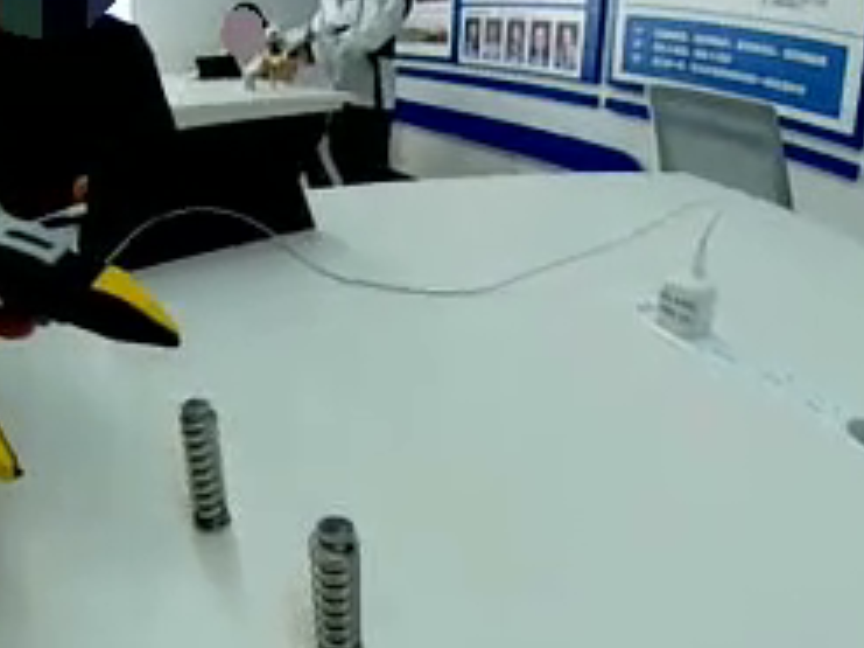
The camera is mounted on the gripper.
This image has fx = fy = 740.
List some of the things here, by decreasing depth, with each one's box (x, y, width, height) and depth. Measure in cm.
gray mesh chair: [647, 84, 147, 123], 151.2 cm
white power adapter: [654, 214, 67, 126], 49.4 cm
metal spring: [178, 399, 53, 133], 27.9 cm

